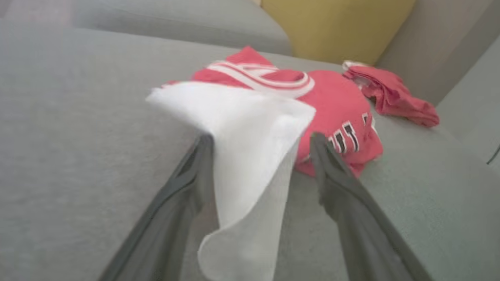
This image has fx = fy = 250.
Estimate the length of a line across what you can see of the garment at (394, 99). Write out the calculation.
Physical size ≈ 19.8 cm
Edge pixels: (348, 61), (426, 126)
Size in pixels = √((426 − 348)² + (126 − 61)²) = 102 px
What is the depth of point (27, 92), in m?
0.199
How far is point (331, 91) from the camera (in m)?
0.266
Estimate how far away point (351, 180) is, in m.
0.079
